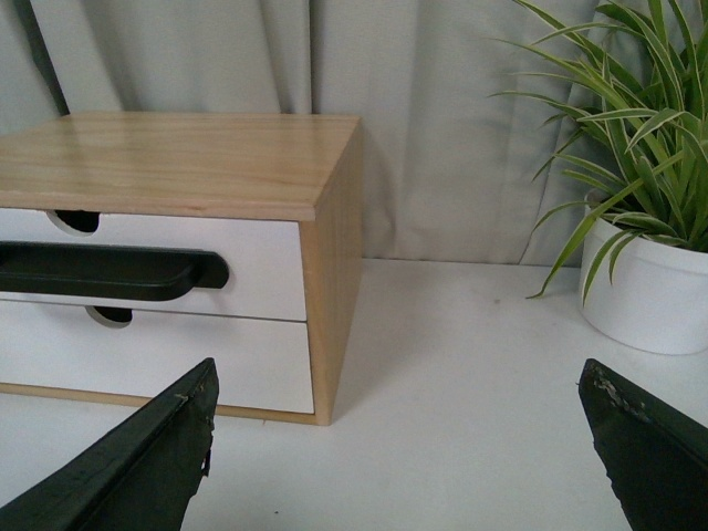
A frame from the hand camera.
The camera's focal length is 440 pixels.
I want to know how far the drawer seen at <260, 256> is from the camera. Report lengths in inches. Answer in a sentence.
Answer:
The drawer seen at <260, 256> lies at roughly 11.5 inches from the camera.
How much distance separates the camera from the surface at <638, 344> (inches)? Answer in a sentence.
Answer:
The estimated depth of the surface at <638, 344> from the camera is 18.3 inches.
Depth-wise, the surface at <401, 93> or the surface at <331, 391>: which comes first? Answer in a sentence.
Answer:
Comparing the surface at <401, 93> and the surface at <331, 391>, the smaller distance from the camera belongs to the surface at <331, 391>.
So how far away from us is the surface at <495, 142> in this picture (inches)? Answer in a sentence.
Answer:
Relative to the camera, the surface at <495, 142> sits at a depth of 20.4 inches.
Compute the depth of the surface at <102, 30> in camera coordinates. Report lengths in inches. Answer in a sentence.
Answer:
The surface at <102, 30> is at a depth of 19.1 inches.
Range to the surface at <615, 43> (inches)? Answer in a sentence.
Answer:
The image puts the surface at <615, 43> at a depth of 17.3 inches.
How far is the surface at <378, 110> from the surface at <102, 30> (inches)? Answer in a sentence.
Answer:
The real-world distance between the surface at <378, 110> and the surface at <102, 30> is approximately 12.6 inches.
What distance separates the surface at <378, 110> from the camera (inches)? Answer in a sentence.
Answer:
The surface at <378, 110> has a depth from the camera of 19.7 inches.
